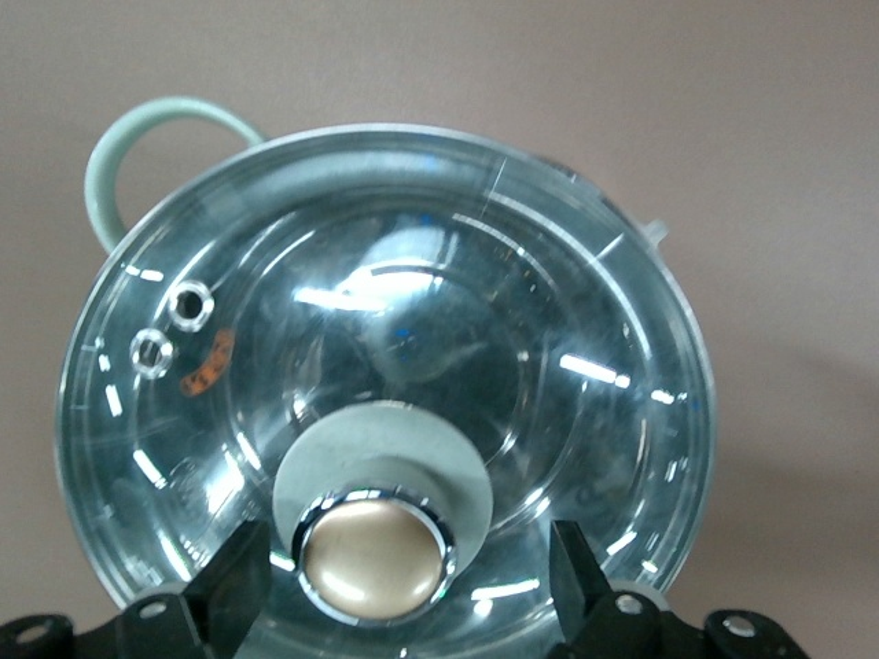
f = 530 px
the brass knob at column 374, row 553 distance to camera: 14cm
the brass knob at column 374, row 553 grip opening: 4cm
